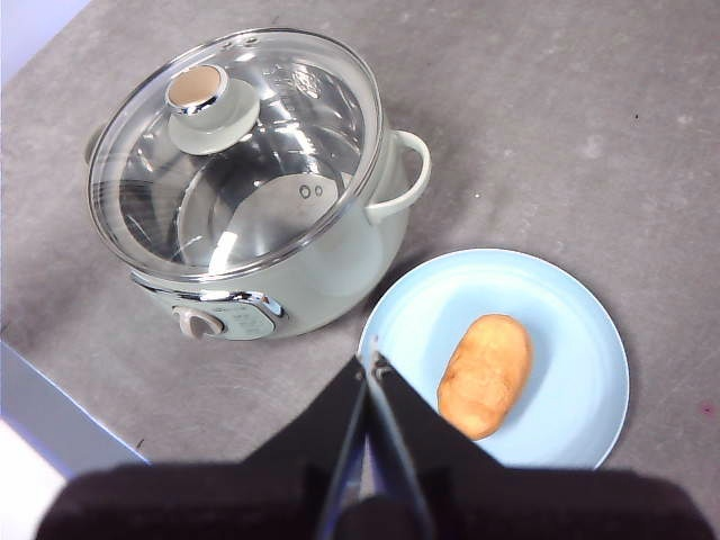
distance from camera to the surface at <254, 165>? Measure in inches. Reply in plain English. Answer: Around 19.7 inches.
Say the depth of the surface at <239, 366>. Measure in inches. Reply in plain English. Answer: The depth is 17.9 inches.
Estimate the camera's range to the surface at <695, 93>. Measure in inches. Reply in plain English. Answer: It's about 18.9 inches away.
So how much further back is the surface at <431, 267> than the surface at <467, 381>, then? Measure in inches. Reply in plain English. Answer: About 3.3 inches further away.
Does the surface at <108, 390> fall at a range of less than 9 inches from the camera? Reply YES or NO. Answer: NO
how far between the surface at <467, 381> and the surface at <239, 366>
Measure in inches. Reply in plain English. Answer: Straight line: 8.3 inches.
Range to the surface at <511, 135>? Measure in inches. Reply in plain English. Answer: Depth: 19.9 inches.
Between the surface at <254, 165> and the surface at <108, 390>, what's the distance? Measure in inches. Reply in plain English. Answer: Just about 9.9 inches.
